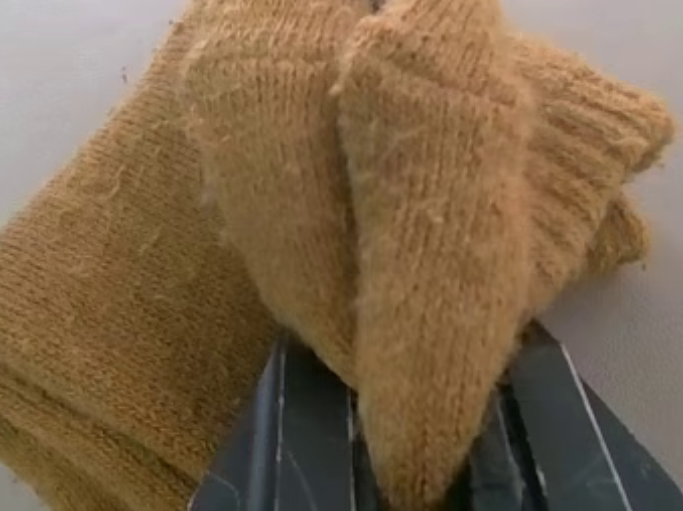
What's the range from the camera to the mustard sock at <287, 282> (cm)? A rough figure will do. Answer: 7 cm
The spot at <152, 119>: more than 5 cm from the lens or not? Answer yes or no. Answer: yes
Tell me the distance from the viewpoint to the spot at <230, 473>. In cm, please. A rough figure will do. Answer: 6 cm
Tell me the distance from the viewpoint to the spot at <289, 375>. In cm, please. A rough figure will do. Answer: 7 cm
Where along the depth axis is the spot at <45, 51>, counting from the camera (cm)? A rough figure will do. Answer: 16 cm
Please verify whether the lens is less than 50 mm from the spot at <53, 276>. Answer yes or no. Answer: no
